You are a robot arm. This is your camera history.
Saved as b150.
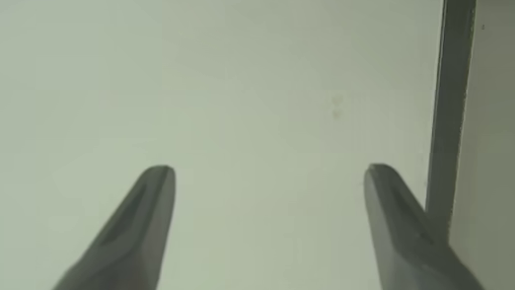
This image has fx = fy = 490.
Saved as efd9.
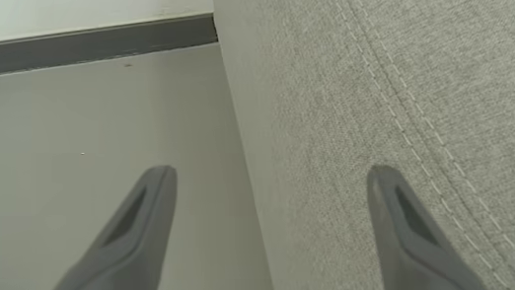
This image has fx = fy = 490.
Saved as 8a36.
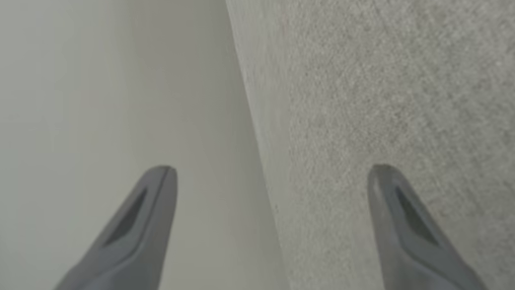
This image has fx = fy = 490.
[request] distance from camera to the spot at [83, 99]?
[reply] 42.8 centimeters.
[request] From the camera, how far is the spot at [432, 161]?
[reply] 11.5 centimeters.
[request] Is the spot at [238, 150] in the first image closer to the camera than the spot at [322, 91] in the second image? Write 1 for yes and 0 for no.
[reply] 0
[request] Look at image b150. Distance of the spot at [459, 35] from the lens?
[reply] 65.4 centimeters.
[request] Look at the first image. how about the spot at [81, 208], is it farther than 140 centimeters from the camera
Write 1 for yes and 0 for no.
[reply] 0
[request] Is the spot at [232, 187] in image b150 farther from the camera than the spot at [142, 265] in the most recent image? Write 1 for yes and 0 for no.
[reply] 1
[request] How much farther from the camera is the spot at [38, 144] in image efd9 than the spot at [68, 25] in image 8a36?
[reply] 11.5 centimeters.
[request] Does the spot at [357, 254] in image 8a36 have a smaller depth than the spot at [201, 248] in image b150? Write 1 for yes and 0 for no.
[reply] 1
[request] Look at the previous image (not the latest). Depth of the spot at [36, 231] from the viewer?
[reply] 50.4 centimeters.
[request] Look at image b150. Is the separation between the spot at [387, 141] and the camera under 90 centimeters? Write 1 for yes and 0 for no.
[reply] 1
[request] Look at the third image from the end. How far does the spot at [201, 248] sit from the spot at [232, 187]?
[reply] 10.9 centimeters.
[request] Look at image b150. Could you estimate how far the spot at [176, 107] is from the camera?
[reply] 61.8 centimeters.
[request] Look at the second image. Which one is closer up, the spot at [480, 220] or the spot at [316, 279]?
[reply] The spot at [480, 220].
